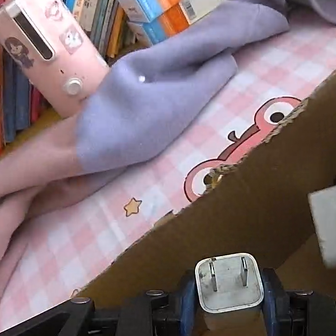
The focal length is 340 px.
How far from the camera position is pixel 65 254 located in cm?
33.5

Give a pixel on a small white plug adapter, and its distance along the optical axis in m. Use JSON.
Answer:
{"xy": [229, 283], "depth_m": 0.129}

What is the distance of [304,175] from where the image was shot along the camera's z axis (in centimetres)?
17.6

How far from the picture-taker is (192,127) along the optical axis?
1.171 feet

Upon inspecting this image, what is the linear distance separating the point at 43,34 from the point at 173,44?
0.140m

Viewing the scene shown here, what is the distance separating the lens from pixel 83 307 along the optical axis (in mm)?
91

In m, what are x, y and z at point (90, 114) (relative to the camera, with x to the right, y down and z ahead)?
(-0.077, -0.053, 0.330)

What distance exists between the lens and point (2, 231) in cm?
33.4

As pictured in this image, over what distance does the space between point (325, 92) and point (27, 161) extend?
0.283 metres

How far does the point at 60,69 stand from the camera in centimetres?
36.1

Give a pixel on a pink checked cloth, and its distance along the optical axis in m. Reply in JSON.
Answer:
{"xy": [121, 208], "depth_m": 0.335}

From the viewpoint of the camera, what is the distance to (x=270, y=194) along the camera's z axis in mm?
170

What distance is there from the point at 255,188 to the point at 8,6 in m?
0.304

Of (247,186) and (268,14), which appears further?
(268,14)

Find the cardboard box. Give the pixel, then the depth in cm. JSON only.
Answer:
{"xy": [267, 194], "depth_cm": 16.9}

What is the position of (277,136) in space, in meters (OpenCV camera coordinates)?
(0.050, -0.015, 0.152)

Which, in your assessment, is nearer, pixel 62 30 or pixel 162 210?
pixel 162 210

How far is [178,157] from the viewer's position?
33.9 cm

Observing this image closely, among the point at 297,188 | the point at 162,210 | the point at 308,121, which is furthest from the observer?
the point at 162,210

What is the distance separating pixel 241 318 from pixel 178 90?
0.840 feet
